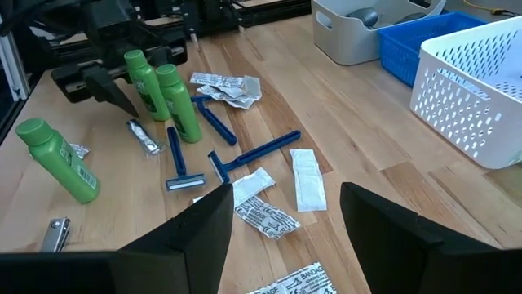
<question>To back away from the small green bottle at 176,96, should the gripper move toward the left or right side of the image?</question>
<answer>right</answer>
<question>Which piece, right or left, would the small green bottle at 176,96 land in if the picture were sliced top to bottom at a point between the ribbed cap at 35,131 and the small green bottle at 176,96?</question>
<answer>right</answer>
